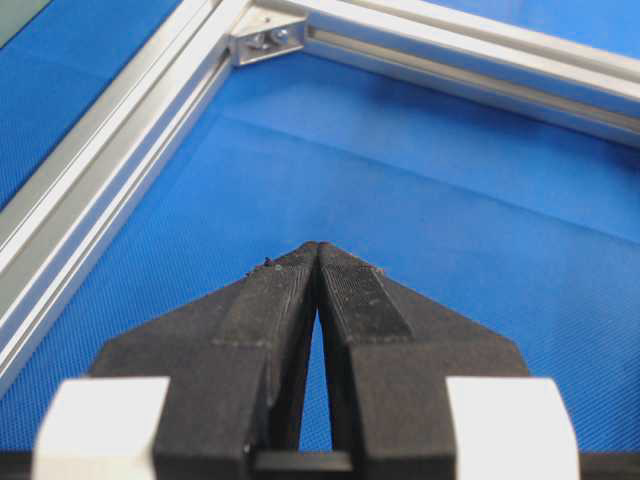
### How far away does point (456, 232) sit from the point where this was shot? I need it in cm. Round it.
Roughly 27 cm.

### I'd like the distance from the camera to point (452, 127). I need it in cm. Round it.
31 cm.

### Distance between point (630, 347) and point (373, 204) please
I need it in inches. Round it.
5 in

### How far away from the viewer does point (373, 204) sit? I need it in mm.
It's roughly 275 mm from the lens.

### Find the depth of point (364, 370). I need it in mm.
I'd estimate 71 mm.

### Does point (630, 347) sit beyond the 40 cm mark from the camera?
No

